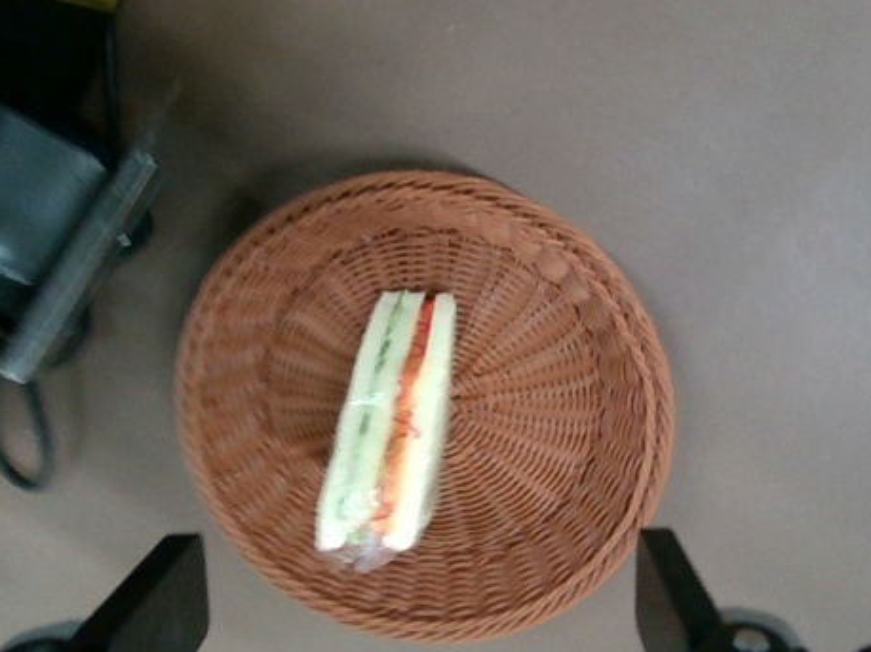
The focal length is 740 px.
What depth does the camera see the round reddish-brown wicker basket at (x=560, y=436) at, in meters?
Around 0.467 m.
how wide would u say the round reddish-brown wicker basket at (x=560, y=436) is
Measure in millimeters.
Around 289 mm.
